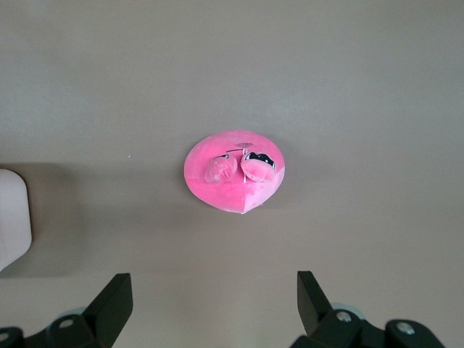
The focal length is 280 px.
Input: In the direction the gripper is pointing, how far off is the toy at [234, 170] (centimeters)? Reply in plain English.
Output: Depth-wise, along the approach, the toy at [234, 170] lies in front of the fingers by 28.3 centimetres.
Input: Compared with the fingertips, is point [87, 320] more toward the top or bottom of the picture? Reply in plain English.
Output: Point [87, 320] is closer to the bottom edge than the fingertips.
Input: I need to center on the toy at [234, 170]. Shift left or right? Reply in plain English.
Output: Relative to my fingers, the toy at [234, 170] is on my right.
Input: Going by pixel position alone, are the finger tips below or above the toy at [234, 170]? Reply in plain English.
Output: The finger tips appear below the toy at [234, 170] in the image.
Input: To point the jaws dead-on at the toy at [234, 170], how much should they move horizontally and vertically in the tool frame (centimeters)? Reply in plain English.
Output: Aligning the claw with the toy at [234, 170] in the end effector's frame takes 1.5 centimetres to the right and 3.5 centimetres up.
